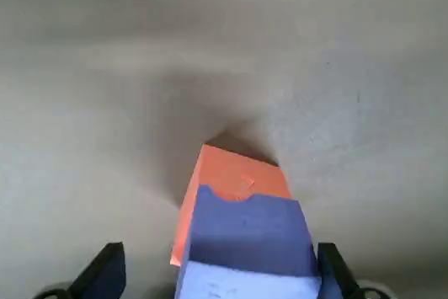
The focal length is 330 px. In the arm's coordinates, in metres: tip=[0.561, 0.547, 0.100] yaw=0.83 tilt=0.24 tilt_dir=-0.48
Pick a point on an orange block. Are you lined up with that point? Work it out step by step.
Orange block: pixel (236, 176)
Where the gripper would land: (224, 245)
Error right in the image ≈ 0.008 m
Error up in the image ≈ 0.010 m
Image right, in the arm's axes = (cos(yaw), sin(yaw)) = (cos(0.83), sin(0.83)) = (0.675, 0.738)
Image up, in the arm's axes = (-sin(yaw), cos(yaw)) = (-0.738, 0.675)
Move = error right × image right + error up × image up = 0.008 × (0.675, 0.738) + 0.010 × (-0.738, 0.675) = (-0.002, 0.013) m
New position = tip + move = (0.561, 0.547) + (-0.002, 0.013) = (0.559, 0.560) m
Length of the move = √((-0.002)² + 0.013²) = 0.013 m
Lined up (within 0.02 m)? 0.013 < 0.02, so yes
